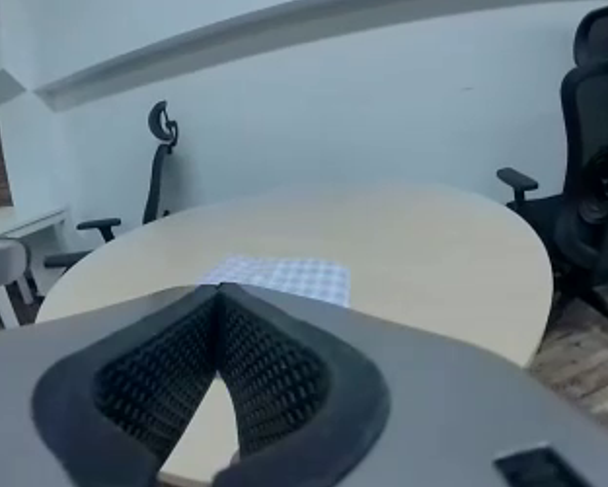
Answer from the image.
Input: When you look at this photo, can you tell me which of the two, point <416, 102> or point <464, 244>, is positioned farther away from the camera that took it?
Output: Point <416, 102>.
Input: Say whether point <135, 88> is located less than 2000 mm from the camera that shot this.
Output: Yes.
Input: How much distance separates the camera from point <168, 275>? Report lengths in millimetres. A rough figure will do.
Output: About 552 mm.
Input: What distance is point <304, 51> from the camera at? Report lengths in millimetres. A rough figure will do.
Output: About 1133 mm.
Input: Does point <447, 265> or point <262, 102> sit farther from the camera?
Output: Point <262, 102>.
Input: how far point <464, 244> from point <416, 102>
Report lengths in millimetres. A rough figure will do.
Output: About 949 mm.
Input: Judging from the image, how far is point <304, 51> from point <262, 102>? Report lengths in millimetres. A rough figure will do.
Output: About 306 mm.
